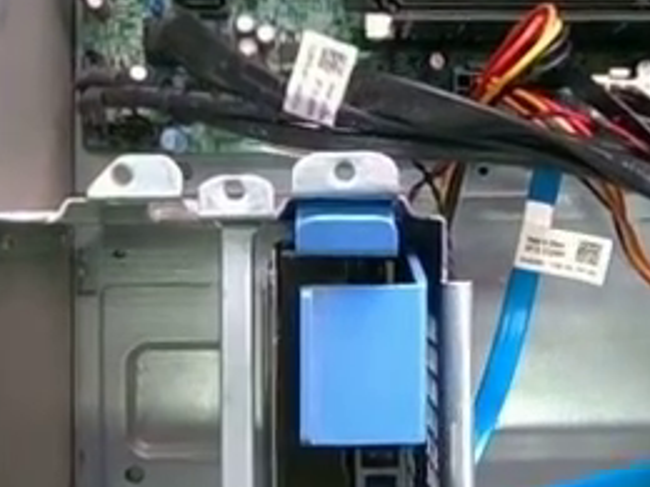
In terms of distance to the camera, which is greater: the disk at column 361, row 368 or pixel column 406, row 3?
Pixel column 406, row 3
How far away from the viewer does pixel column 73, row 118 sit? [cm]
29.7 cm
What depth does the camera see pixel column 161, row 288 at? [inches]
12.4 in
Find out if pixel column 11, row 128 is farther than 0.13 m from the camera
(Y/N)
Y
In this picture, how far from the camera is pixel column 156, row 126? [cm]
29.6 cm
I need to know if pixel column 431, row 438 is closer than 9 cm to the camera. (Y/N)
N
